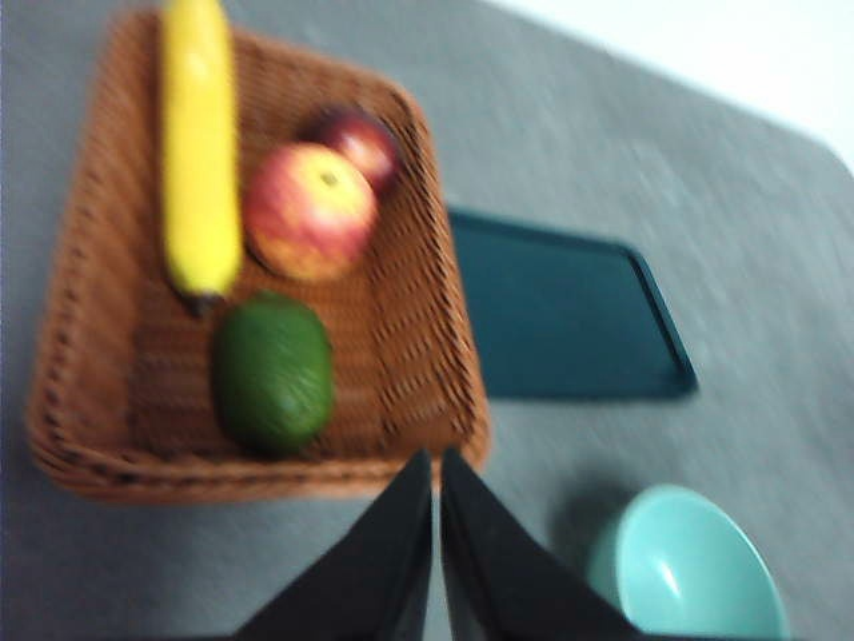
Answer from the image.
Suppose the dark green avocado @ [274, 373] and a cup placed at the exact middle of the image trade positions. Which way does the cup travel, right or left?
left

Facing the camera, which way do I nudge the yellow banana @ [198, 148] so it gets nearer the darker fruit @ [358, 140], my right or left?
left

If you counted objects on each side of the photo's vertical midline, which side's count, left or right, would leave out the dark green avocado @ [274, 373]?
right

